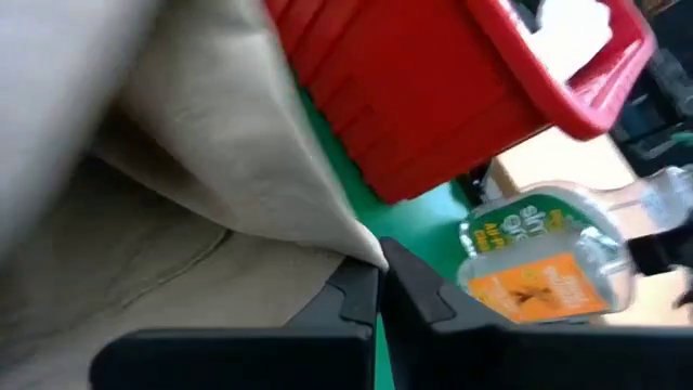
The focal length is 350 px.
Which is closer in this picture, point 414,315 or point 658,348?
point 658,348

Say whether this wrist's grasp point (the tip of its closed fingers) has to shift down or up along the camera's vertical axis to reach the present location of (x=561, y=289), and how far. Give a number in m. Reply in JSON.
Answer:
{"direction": "down", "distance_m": 0.071}

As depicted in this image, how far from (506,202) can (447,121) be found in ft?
0.586

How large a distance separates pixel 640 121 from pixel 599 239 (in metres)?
3.327

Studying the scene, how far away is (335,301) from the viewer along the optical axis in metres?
0.065

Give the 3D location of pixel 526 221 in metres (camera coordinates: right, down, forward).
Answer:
(0.197, 0.028, 0.381)

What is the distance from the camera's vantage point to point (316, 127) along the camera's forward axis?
372mm

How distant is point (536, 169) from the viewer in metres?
0.624

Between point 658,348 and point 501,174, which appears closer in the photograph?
point 658,348

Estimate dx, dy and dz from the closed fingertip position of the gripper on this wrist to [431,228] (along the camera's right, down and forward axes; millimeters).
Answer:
(91, 20, 309)

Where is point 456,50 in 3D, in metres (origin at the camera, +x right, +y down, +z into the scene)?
(0.079, -0.104, 0.249)

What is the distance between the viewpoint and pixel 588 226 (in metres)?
0.330

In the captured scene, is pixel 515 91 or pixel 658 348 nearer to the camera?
pixel 658 348

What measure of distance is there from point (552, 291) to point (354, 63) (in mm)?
288

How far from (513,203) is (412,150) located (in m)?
0.163

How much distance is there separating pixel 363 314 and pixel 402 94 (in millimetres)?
265

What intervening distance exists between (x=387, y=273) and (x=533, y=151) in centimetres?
66.4

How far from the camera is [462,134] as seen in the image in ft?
0.927

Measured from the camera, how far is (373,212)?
37.1 cm

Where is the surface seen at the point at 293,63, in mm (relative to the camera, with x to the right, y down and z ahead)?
(-56, -142, 375)

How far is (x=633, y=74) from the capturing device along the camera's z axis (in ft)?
1.207

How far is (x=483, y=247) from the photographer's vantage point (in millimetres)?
417

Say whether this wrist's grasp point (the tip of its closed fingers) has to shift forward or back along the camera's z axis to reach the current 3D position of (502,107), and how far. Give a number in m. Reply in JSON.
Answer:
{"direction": "forward", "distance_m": 0.140}

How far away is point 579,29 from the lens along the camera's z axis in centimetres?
36.9

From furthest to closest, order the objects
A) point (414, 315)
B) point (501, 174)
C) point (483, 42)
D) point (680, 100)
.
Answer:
1. point (680, 100)
2. point (501, 174)
3. point (483, 42)
4. point (414, 315)

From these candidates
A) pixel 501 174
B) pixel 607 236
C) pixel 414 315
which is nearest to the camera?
pixel 414 315

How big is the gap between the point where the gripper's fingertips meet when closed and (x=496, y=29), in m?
0.184
